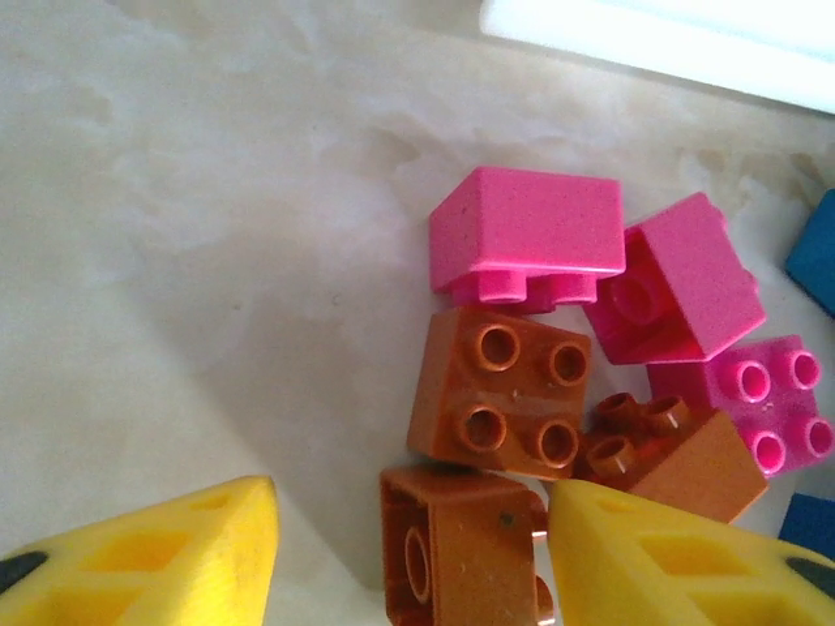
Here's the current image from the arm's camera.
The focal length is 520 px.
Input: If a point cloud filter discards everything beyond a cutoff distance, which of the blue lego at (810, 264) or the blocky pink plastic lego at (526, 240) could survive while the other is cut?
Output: the blocky pink plastic lego
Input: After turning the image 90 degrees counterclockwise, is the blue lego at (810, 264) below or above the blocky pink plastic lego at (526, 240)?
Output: above
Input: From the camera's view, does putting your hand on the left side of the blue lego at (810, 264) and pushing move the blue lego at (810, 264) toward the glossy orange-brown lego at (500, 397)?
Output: no
